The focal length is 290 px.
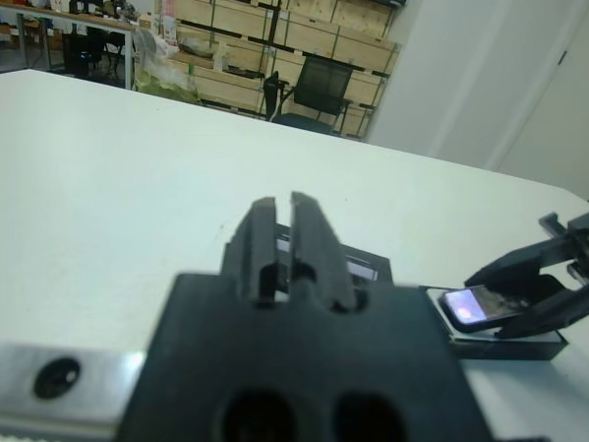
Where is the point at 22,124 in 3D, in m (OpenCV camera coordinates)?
(-0.356, -0.127, 0.359)

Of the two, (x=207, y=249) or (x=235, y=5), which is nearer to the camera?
(x=207, y=249)

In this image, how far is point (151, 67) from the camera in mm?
1997

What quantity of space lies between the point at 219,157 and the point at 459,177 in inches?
20.81

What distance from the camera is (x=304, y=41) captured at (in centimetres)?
238.0

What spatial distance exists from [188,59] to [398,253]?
2565 millimetres

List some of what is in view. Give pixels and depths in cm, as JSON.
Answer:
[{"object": "lid", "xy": [368, 268], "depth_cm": 22.9}]

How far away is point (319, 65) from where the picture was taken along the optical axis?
87.71 inches

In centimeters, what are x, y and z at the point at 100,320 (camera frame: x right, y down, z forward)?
(-11.3, 5.8, 16.3)

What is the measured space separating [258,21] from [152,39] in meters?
0.81

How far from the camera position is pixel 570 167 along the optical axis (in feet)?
7.24

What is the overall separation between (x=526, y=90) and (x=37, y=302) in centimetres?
328.7

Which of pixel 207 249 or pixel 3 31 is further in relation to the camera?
pixel 3 31

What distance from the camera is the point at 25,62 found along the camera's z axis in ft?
8.36

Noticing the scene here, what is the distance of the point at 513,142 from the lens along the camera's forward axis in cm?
267.0

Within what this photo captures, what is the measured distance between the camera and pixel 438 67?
2376 millimetres

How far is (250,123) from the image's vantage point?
63.8 centimetres

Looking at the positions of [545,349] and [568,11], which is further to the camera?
[568,11]
